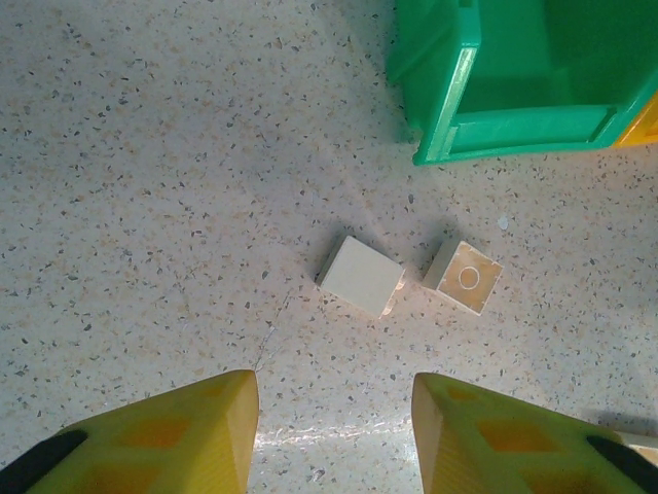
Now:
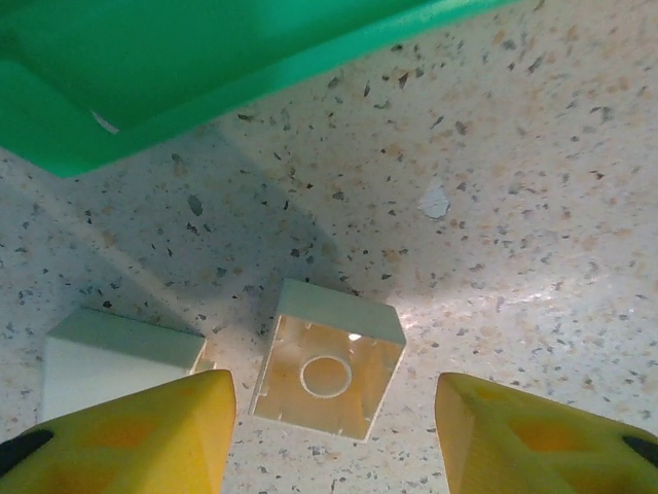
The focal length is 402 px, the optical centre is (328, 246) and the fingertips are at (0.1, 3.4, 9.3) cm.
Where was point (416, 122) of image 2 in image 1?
[501, 188]
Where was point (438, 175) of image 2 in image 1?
[505, 211]
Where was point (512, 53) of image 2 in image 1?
[535, 172]
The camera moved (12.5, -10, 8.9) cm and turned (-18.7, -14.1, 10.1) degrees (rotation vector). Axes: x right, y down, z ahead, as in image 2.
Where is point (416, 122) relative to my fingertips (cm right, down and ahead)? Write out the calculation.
Same point in image 1: (501, 188)
Lens distortion: small
With the camera's turn undone = (501, 188) rotated by (18.7, 14.1, -10.1) degrees = (640, -33)
Disparity in x = 640 - 416 = 224 px
Pixels from centre = 640 - 328 = 312 px
Depth = (focal length * move right - pixels from centre * move ahead) / disparity = (402 * 12.5 - 312 * 8.9) / 224 = (5025 - 2776.8) / 224 = 2248.2 / 224 = 10.0 cm
Right of the camera = (x - centre x) * depth / focal length = (416 - 328) * 10.0 / 402 = 2.2 cm
Down from the camera = (y - centre y) * depth / focal length = (122 - 246) * 10.0 / 402 = -3.1 cm
Offset = (right, down, depth) - fingertips = (2.2, -3.1, 10.0) - (0.1, 3.4, 9.3) = (2.1, -6.5, 0.7) cm
Is that point where the fingertips would close? no
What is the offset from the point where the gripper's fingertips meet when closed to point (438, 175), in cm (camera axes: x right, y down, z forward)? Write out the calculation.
Same point in image 1: (505, 211)
Lens distortion: small
With the camera's turn undone = (505, 211) rotated by (18.7, 14.1, -10.1) degrees = (645, -1)
Disparity in x = 645 - 438 = 207 px
Pixels from centre = 645 - 328 = 317 px
Depth = (focal length * move right - pixels from centre * move ahead) / disparity = (402 * 12.5 - 317 * 8.9) / 207 = (5025 - 2821.3) / 207 = 2203.7 / 207 = 10.6 cm
Right of the camera = (x - centre x) * depth / focal length = (438 - 328) * 10.6 / 402 = 2.9 cm
Down from the camera = (y - centre y) * depth / focal length = (175 - 246) * 10.6 / 402 = -1.9 cm
Offset = (right, down, depth) - fingertips = (2.9, -1.9, 10.6) - (0.1, 3.4, 9.3) = (2.8, -5.3, 1.3) cm
Is that point where the fingertips would close? no
